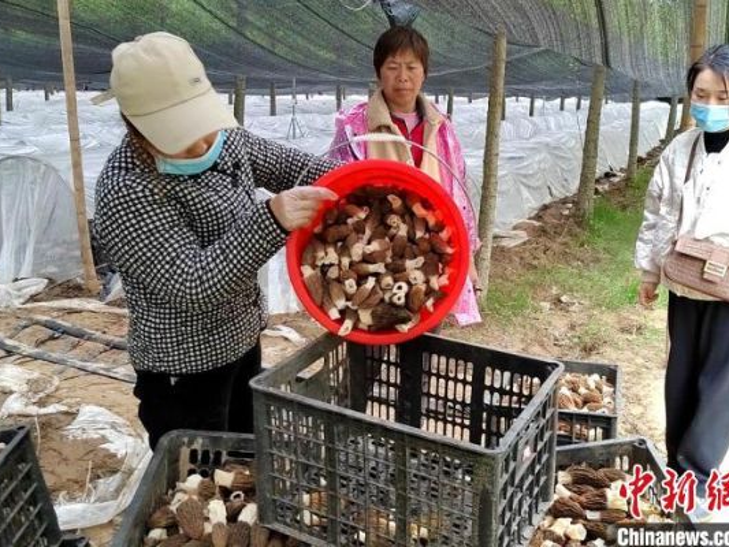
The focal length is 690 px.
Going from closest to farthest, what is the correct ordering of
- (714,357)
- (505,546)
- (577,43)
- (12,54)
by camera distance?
1. (505,546)
2. (714,357)
3. (577,43)
4. (12,54)

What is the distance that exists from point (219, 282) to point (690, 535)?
1.29 meters

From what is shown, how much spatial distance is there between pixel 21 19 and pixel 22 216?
1833 millimetres

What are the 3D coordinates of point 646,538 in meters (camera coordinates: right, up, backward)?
(0.74, -0.70, -1.83)

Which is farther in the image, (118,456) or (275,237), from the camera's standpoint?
(118,456)

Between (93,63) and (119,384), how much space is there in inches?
255

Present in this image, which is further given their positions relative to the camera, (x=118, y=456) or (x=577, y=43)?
(x=577, y=43)

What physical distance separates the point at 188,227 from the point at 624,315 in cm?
471

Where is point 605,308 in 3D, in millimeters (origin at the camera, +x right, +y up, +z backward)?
(2013, -292, -5815)

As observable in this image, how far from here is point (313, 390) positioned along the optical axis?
71.6 inches

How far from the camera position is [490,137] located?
5226 mm

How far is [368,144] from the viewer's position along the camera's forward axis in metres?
2.69

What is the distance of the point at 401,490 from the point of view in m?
1.39

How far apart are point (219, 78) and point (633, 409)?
8.65 metres

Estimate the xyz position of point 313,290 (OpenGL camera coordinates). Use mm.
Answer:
(-122, -41, -1666)

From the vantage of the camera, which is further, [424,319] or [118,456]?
[118,456]

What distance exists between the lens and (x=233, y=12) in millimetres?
6214

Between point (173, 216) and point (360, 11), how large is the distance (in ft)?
16.2

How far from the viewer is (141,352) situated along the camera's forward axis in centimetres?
191

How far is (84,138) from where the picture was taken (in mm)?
12095

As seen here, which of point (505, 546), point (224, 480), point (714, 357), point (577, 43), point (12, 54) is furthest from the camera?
point (12, 54)

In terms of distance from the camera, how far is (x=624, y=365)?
4.70 m

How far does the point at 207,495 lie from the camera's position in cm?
182
